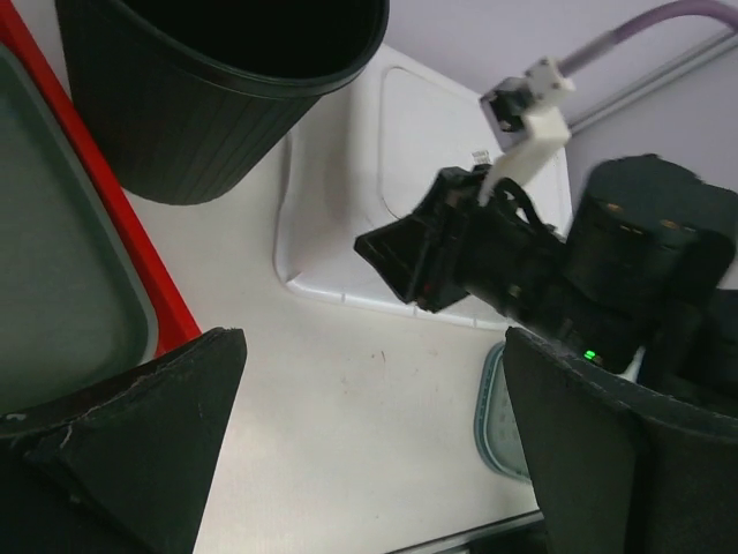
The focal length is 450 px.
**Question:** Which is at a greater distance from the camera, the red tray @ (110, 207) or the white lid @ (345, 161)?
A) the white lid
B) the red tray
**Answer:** A

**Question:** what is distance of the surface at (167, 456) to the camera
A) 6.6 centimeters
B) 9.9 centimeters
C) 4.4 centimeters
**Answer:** B

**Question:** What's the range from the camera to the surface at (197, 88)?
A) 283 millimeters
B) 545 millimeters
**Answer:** A

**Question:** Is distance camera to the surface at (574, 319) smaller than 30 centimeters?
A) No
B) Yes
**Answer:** B

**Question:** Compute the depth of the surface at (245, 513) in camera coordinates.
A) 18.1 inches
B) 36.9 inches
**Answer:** A

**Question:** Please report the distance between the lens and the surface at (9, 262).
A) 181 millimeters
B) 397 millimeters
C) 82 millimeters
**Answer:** B

